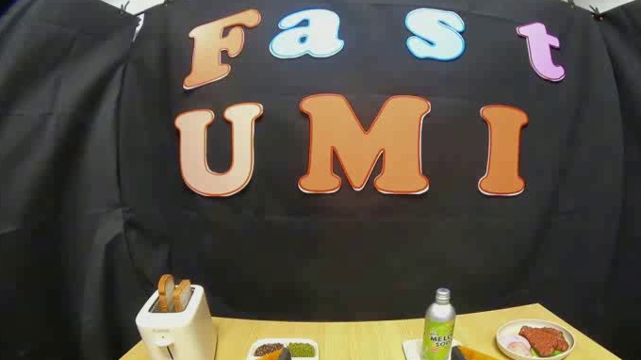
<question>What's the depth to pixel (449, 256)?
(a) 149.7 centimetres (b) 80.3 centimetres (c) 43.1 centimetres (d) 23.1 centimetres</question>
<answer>(b) 80.3 centimetres</answer>
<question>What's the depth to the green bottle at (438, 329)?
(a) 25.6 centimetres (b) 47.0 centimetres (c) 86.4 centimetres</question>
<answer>(b) 47.0 centimetres</answer>
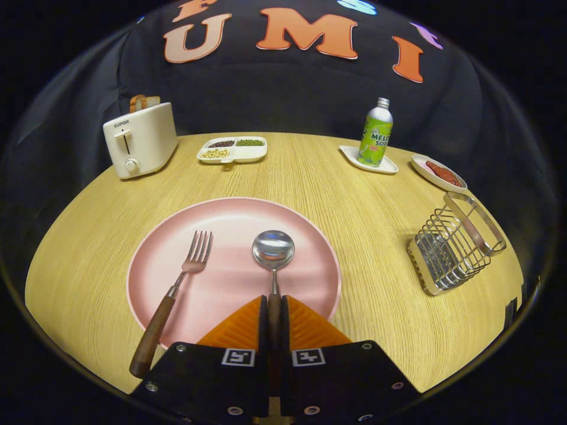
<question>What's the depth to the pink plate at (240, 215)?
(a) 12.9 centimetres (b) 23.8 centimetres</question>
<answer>(b) 23.8 centimetres</answer>
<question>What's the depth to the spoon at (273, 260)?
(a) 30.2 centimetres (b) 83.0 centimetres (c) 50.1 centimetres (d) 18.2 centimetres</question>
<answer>(d) 18.2 centimetres</answer>
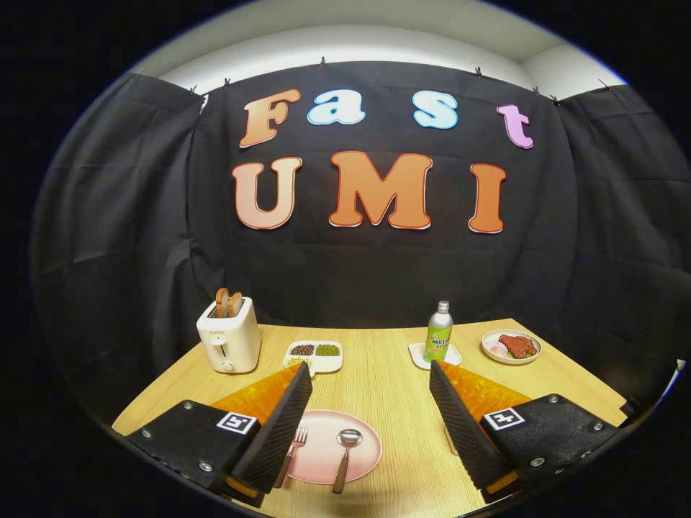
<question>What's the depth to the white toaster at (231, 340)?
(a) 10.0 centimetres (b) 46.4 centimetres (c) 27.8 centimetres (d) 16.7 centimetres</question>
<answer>(b) 46.4 centimetres</answer>
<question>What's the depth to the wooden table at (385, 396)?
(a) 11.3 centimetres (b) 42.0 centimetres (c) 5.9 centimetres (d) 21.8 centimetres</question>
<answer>(b) 42.0 centimetres</answer>
